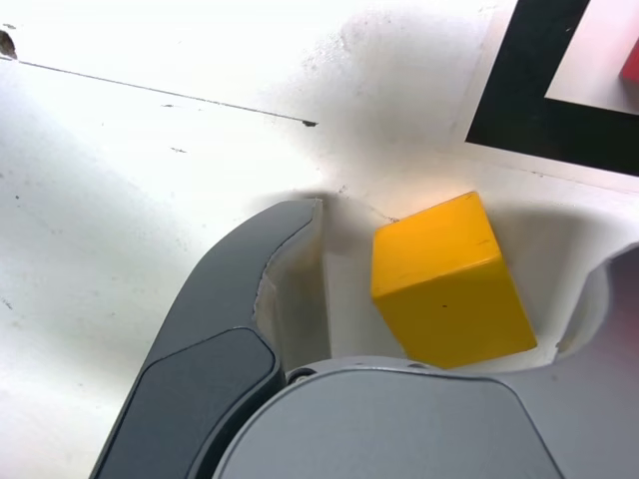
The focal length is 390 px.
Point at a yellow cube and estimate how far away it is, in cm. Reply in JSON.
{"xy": [450, 285], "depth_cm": 11.4}
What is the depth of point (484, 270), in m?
0.110
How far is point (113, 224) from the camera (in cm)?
17.4
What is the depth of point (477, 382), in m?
0.057
